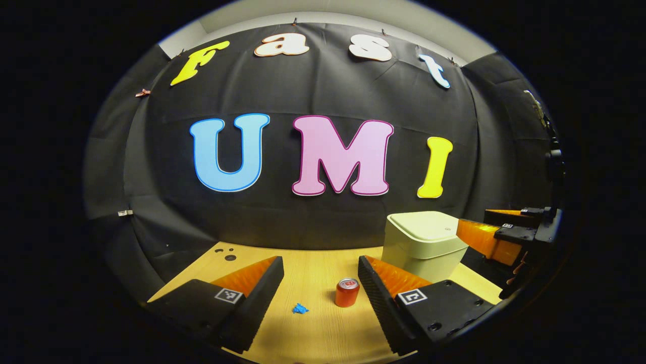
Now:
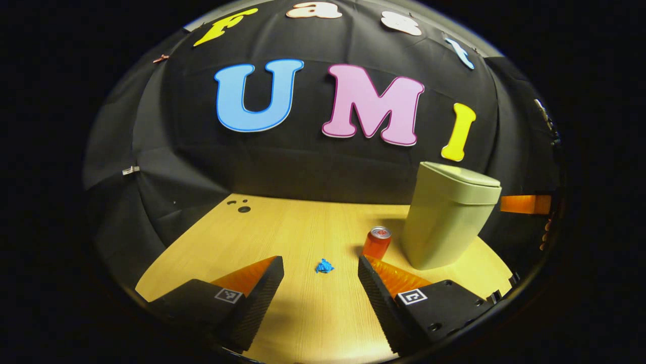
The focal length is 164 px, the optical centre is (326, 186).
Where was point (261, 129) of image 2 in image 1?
[237, 190]
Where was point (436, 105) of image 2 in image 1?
[408, 142]
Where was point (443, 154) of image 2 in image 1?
[419, 195]
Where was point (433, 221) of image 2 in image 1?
hidden
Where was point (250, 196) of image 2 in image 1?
[235, 245]
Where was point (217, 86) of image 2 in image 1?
[193, 141]
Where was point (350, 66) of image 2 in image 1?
[314, 117]
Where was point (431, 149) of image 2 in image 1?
[406, 191]
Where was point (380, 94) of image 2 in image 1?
[347, 146]
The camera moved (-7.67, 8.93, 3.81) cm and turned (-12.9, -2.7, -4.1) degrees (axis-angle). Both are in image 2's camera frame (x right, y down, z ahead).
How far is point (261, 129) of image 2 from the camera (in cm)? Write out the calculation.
Match in image 1: (237, 190)
Lens distortion: too large to triangulate
Depth by eye ≈ 51.1 cm
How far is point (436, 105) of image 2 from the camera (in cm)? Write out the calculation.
Match in image 1: (408, 142)
Lens distortion: too large to triangulate
Depth by eye ≈ 47.0 cm
